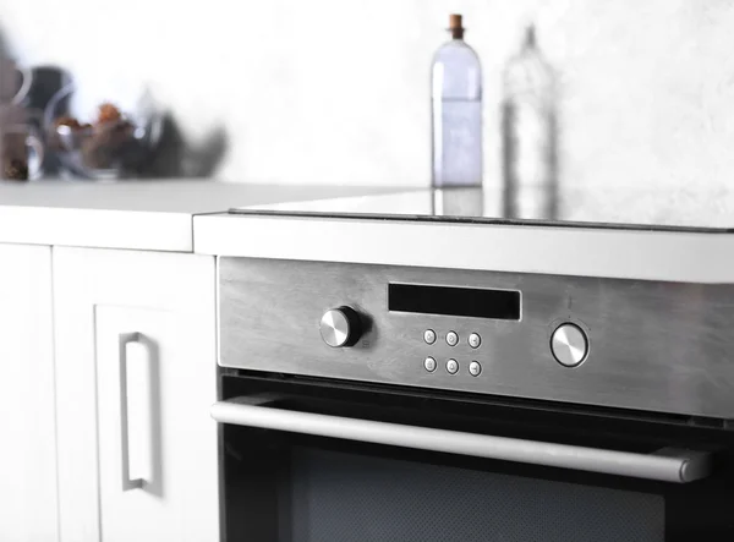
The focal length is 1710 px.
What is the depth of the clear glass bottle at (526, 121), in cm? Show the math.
Edge pixels: (530, 24), (530, 217)
Real size ≈ 22.1 cm
Apparent size = 217 - 24 = 193 px
Depth = focal length × real size / apparent size = 1710 × 22.1 / 193 = 195.8 cm
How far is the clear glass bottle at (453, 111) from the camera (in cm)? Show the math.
Edge pixels: (457, 14), (455, 186)
Real size ≈ 19.5 cm
Apparent size = √((457 - 455)² + (186 - 14)²) = 172 px
Depth = focal length × real size / apparent size = 1710 × 19.5 / 172 = 193.9 cm
